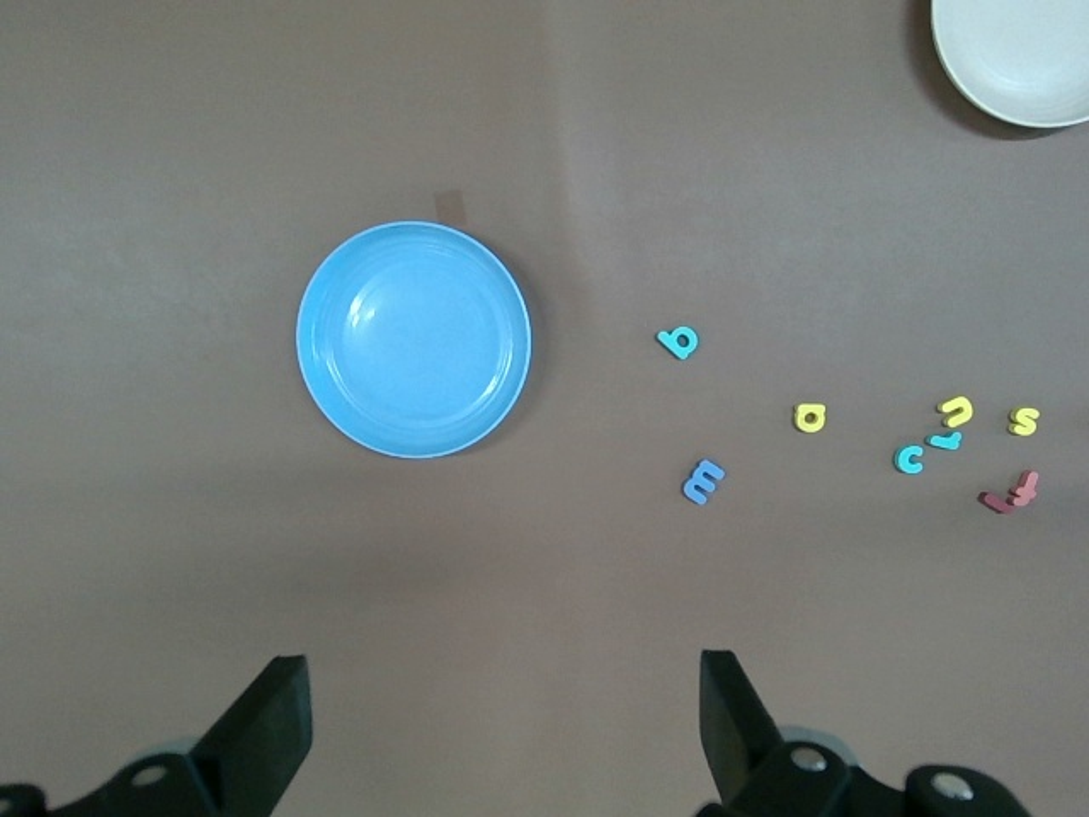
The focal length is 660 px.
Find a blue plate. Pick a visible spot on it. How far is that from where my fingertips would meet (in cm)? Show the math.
Where the fingertips would meet: at (508, 665), depth ≈ 16.4 cm
Blue plate: at (414, 319), depth ≈ 57.1 cm
Ahead = object depth − fingertip depth = 57.1 − 16.4 = 40.7 cm
Right of the fingertips ≈ -10.7 cm
Down from the fingertips ≈ -14.6 cm
Total distance = √(ahead² + right² + down²) = √(40.7² + (-10.7)² + (-14.6)²) = 44.5 cm
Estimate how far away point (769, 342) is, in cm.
57.3
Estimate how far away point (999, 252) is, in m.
0.560
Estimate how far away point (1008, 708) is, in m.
0.615
